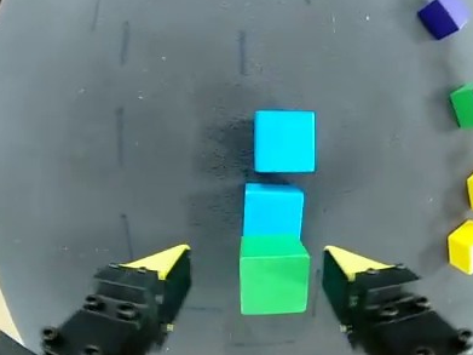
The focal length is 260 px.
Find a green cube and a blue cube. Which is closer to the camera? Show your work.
Green cube: at (275, 263), depth ≈ 9.9 cm
Blue cube: at (283, 131), depth ≈ 12.7 cm
Comparison: 9.9 < 12.7
Closer: green cube
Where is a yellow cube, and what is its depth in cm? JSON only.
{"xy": [460, 251], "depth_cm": 14.6}
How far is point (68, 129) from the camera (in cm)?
15.2
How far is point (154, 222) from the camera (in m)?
0.156
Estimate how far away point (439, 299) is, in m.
0.164
